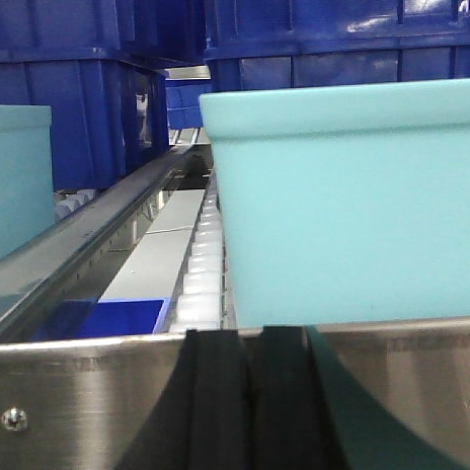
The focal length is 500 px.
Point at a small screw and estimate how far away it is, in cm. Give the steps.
Position in the image: (15, 417)
Opposite edges: (0, 419), (27, 419)
Size in pixels = 27 − 0 = 27 px
Physical size ≈ 1.0 cm
Distance = focal length × physical size ÷ size in pixels = 500 × 1.0 ÷ 27 = 18.5 cm
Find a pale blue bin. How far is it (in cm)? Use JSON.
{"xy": [399, 203], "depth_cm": 22.0}
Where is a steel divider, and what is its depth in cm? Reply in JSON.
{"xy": [76, 254], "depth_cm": 34.4}
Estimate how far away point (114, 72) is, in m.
0.618
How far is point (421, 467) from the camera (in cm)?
7.1
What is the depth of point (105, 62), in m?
0.595
